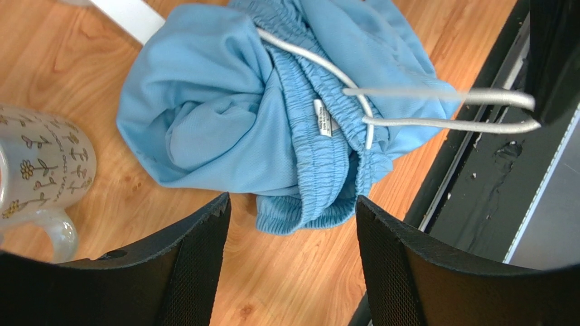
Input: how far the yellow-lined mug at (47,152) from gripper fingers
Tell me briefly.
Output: 6.4 in away.
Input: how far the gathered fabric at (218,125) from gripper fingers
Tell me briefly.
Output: 3.8 in away.
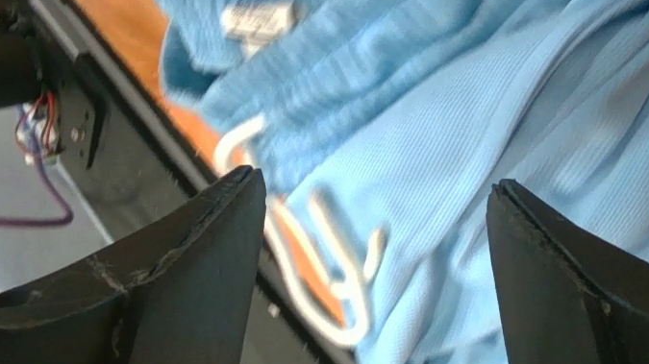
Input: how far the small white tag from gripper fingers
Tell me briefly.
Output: 3.8 in away.
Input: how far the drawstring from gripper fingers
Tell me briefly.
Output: 4.2 in away.
